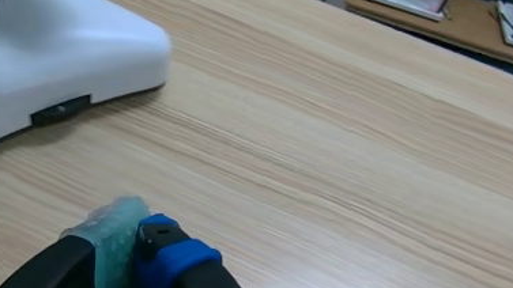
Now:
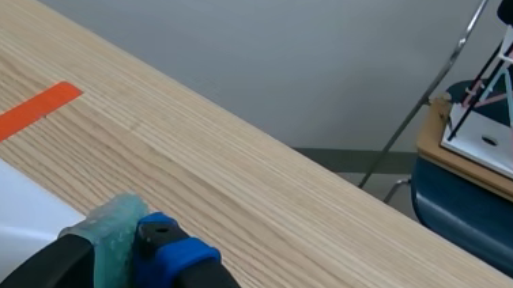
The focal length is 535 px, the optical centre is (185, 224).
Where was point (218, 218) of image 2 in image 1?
[232, 32]
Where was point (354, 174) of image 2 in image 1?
hidden
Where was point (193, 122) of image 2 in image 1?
out of view
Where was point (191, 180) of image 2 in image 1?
[203, 10]
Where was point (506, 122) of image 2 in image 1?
out of view
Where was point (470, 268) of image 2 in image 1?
[412, 44]
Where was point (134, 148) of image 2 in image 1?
out of view
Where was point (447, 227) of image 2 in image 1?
hidden
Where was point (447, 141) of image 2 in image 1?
out of view
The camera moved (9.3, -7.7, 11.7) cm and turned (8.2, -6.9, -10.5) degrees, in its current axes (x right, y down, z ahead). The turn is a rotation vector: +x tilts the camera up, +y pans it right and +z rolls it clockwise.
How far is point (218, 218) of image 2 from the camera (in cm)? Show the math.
In image 1: (232, 32)
Lens distortion: small
Without the rotation = (232, 32) rotated by (-8.2, 6.9, 10.5) degrees = (322, 129)
Parallax in x = 322 − 218 = 104 px
Pixels from centre = 322 − 185 = 137 px
Depth = (focal length × move right − pixels from centre × move ahead) / parallax = (535 × 9.3 − 137 × 11.7) / 104 = (4975.5 − 1602.9) / 104 = 3372.6 / 104 = 32.4 cm
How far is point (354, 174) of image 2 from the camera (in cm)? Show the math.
In image 1: hidden, so can't triangulate
Depth by eye ≈ 142.1 cm
